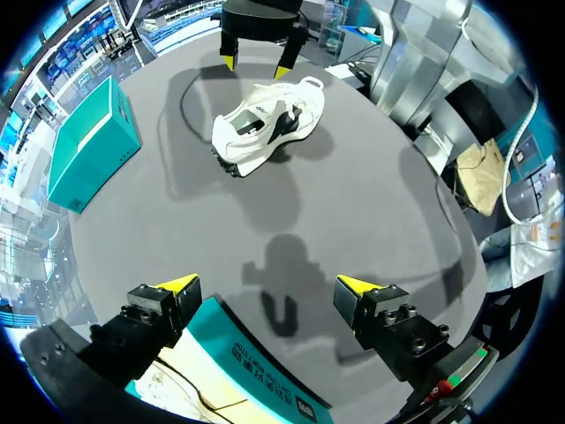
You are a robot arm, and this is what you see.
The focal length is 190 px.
> Depth check: is the spot at pixel (235, 71) in front of the spot at pixel (180, 295) from the camera's point of view? Answer yes or no.
No
> what depth is the spot at pixel (314, 66) at
47.5 centimetres
> Along the viewing direction, how far away is the spot at pixel (207, 359)?
14.5 centimetres
